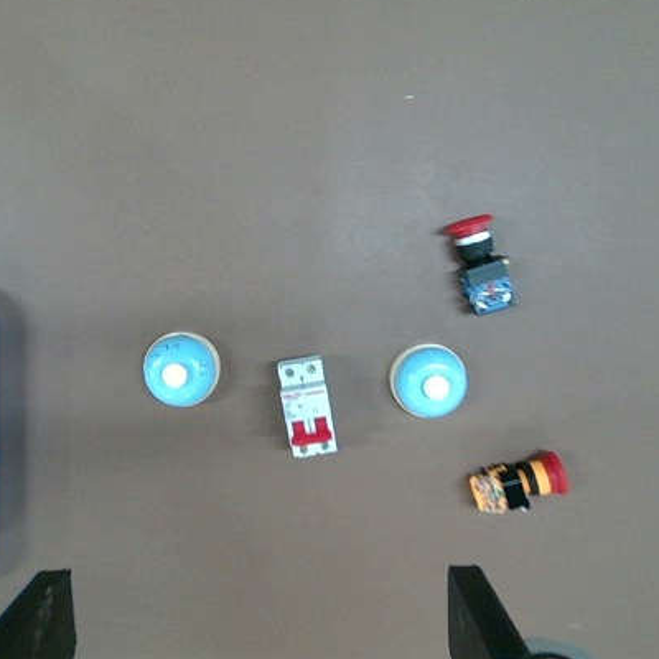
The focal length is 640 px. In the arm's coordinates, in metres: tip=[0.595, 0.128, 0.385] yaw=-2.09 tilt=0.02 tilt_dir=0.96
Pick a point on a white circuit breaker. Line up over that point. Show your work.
White circuit breaker: at (303, 386)
Where the gripper would land: (294, 371)
Gap right in the image ≈ 0.008 m
Gap up in the image ≈ -0.010 m
Image right, in the arm's axes = (cos(yaw), sin(yaw)) = (cos(-2.09), sin(-2.09)) = (-0.496, -0.868)
Image up, in the arm's axes = (-sin(yaw), cos(yaw)) = (0.868, -0.496)
Move = gap right × image right + gap up × image up = 0.008 × (-0.496, -0.868) + (-0.010) × (0.868, -0.496) = (-0.013, -0.002) m
Goal = tip + move = (0.595, 0.128) + (-0.013, -0.002) = (0.582, 0.126) m
Distance to move = √((-0.013)² + (-0.002)²) = 0.013 m
Lined up to begin with (within 0.02 m)? 0.013 < 0.02, so yes
